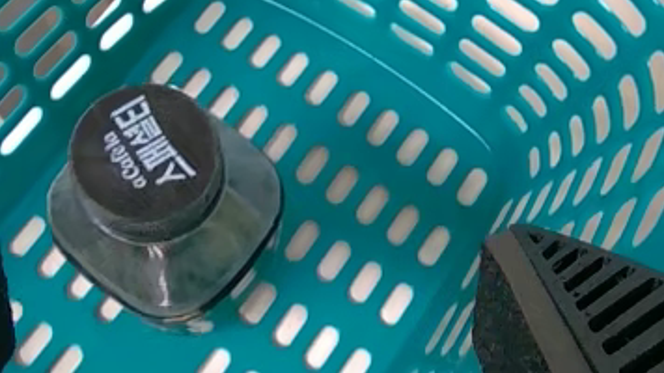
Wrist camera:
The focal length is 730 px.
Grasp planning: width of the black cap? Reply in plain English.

The width of the black cap is 3.7 cm.

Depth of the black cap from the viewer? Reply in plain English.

Along the camera's viewing axis, the black cap is 18.6 cm out.

